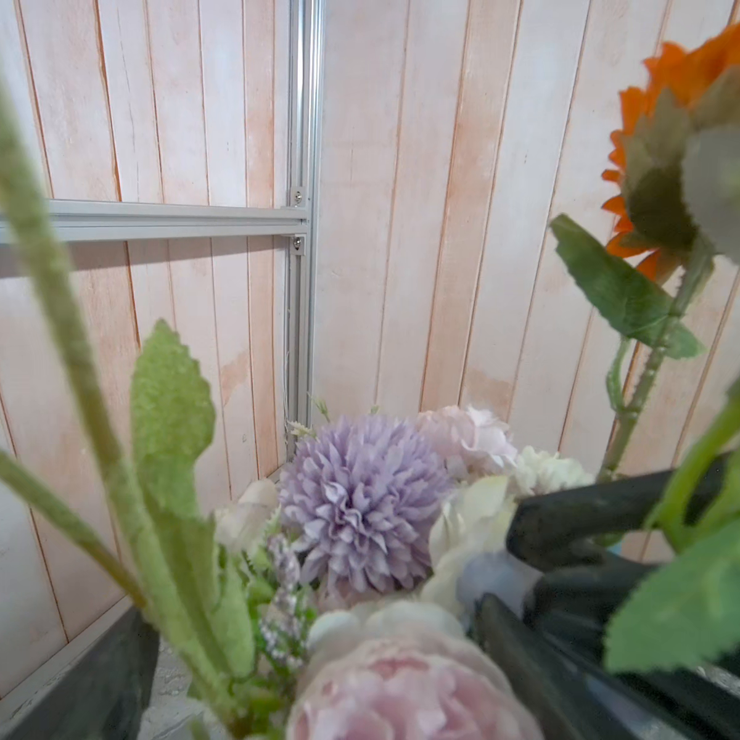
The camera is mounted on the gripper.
| viewer distance to the pale pink rose near (455, 687) | 3.2in |
| the pale pink rose near (455, 687) L/R | right |
